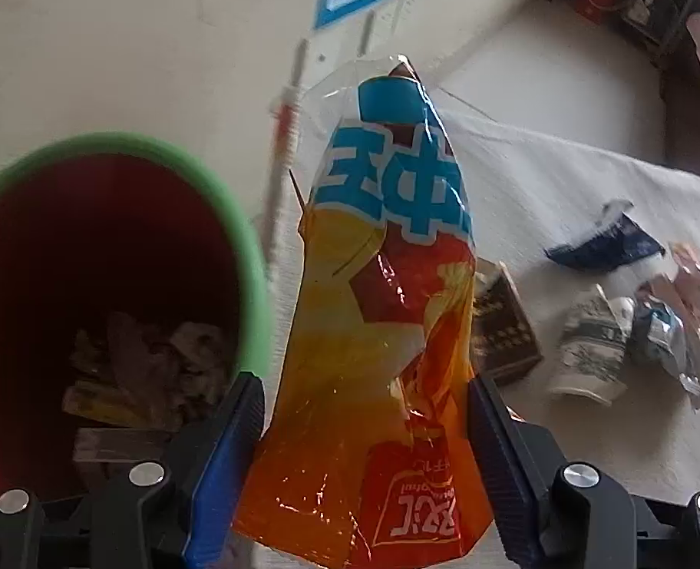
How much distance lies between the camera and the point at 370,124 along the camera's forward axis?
10.3 cm

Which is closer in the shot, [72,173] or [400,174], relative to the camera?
[400,174]

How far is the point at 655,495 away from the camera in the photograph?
0.822 feet

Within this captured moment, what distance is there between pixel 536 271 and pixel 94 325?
389 mm

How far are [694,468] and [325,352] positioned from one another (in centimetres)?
33.5

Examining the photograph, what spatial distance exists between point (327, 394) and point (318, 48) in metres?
0.573

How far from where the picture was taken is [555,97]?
1313 mm

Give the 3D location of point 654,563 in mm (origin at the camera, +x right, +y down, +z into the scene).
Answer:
(53, 50, 59)

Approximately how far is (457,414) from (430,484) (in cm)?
2.0

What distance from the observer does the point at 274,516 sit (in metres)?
0.109

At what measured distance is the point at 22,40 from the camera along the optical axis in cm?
21.6

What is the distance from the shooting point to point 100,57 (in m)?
0.288

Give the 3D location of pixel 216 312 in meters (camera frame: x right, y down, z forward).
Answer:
(-0.102, 0.021, 0.350)

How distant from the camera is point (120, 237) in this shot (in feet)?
1.065

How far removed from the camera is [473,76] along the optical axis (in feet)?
4.101

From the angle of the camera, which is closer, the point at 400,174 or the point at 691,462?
the point at 400,174

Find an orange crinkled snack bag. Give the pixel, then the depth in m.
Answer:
(372, 335), 0.099 m

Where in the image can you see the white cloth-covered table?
(633, 481)

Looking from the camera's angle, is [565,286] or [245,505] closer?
[245,505]
